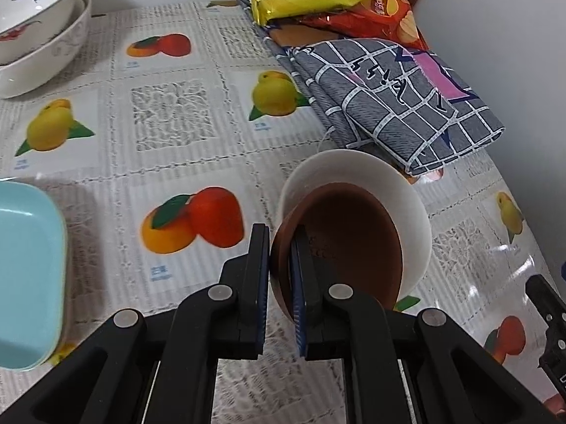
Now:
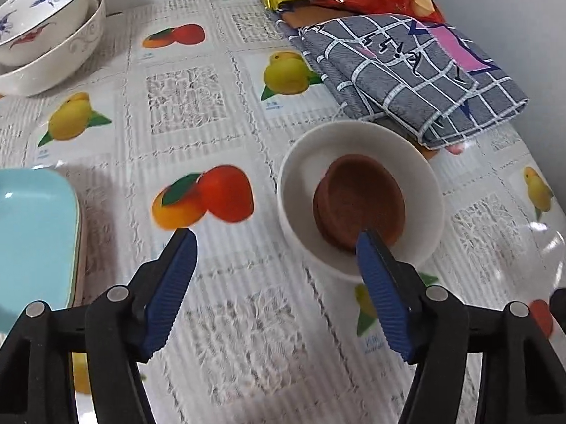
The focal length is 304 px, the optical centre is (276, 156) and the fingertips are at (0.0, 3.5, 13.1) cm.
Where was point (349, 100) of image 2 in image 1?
[337, 126]
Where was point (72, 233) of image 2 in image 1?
[59, 252]
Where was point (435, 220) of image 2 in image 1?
[425, 249]
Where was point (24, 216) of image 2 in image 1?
[3, 231]
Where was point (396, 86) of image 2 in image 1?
[386, 115]
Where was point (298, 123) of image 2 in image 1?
[286, 146]
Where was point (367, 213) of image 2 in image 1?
[359, 240]
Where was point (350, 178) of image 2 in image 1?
[344, 207]
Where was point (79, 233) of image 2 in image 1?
[66, 252]
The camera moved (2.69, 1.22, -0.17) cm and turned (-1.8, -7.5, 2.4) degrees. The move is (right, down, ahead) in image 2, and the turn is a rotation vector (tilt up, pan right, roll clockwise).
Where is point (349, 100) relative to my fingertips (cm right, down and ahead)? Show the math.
In image 1: (337, 126)
Lens distortion: small
Without the rotation = (337, 126) rotated by (1.8, 7.5, -2.4) degrees = (378, 112)
Disparity in x = 378 - 349 = 29 px
Pixels from centre = 378 - 276 = 102 px
Depth = (focal length · move right - pixels from centre · move ahead) / disparity = (304 · 2.69 - 102 · (-0.17)) / 29 = (817.76 - (-17.34)) / 29 = 835.1 / 29 = 28.8 cm
Right of the camera ≈ 7.1 cm
Down from the camera ≈ -5.5 cm
Offset = (right, down, depth) - fingertips = (7.1, -5.5, 28.8) - (0.0, 3.5, 13.1) = (7.1, -9.0, 15.7) cm
Between the fingers? no
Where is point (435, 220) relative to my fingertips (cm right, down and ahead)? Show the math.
In image 1: (425, 249)
Lens distortion: significant, but it mostly cancels in the depth
Without the rotation = (425, 249) rotated by (1.8, 7.5, -2.4) degrees = (480, 238)
Disparity in x = 480 - 435 = 45 px
Pixels from centre = 480 - 276 = 204 px
Depth = (focal length · move right - pixels from centre · move ahead) / disparity = (304 · 2.69 - 204 · (-0.17)) / 45 = (817.76 - (-34.68)) / 45 = 852.44 / 45 = 18.9 cm
Right of the camera ≈ 11.1 cm
Down from the camera ≈ 4.5 cm
Offset = (right, down, depth) - fingertips = (11.1, 4.5, 18.9) - (0.0, 3.5, 13.1) = (11.1, 1.0, 5.8) cm
Between the fingers? no
